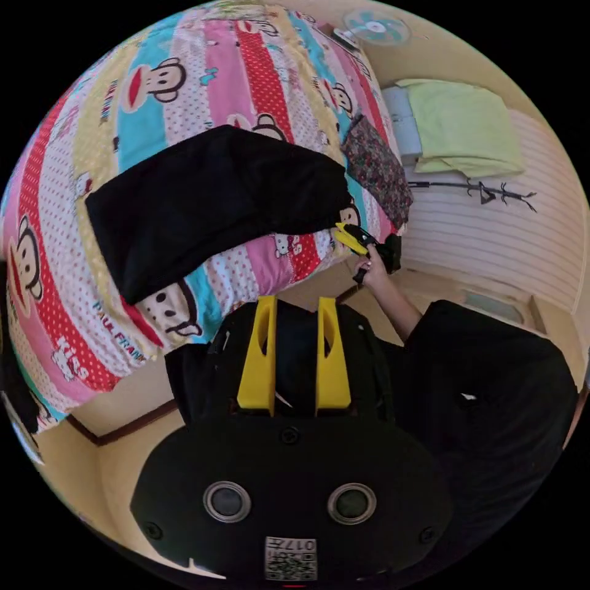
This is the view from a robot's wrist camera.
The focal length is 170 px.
How far does the camera sit from pixel (202,190)? Answer in millimetres. No need to be exact. Answer in a sentence.
Answer: It's about 237 millimetres away.
Depth estimate for pixel (244,199), please. Answer in millimetres. No need to be exact. Tell me briefly.
Answer: Roughly 281 millimetres from the viewpoint.
Tell me the distance between pixel (340,246) and pixel (322,447). Answer in millimetres. No need to be exact. Tell me briefly.
Answer: Looks like 568 millimetres.
